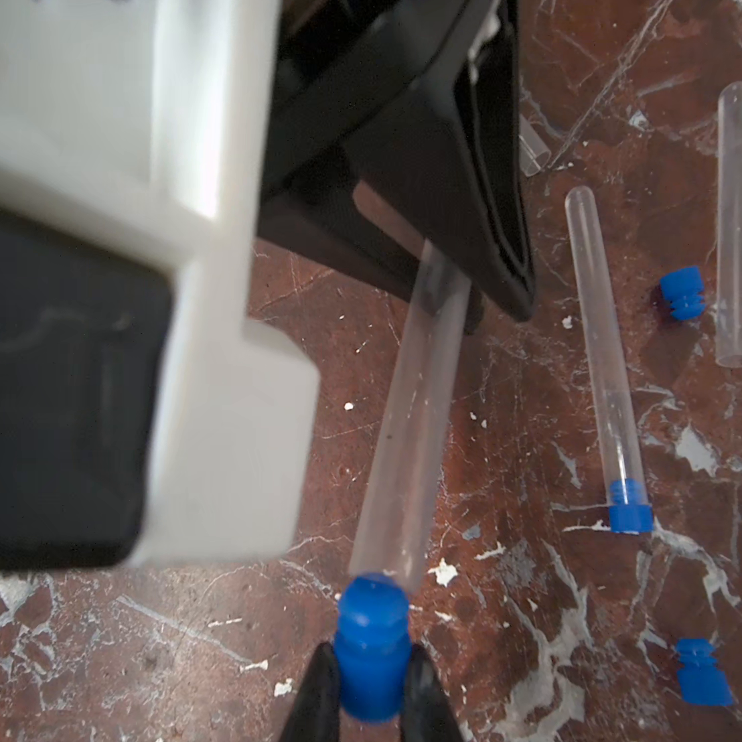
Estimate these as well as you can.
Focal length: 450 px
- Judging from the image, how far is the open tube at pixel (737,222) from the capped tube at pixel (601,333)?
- 9.2 cm.
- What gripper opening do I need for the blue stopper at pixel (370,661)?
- 1.5 cm.
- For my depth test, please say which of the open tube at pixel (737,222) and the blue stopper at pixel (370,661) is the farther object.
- The open tube.
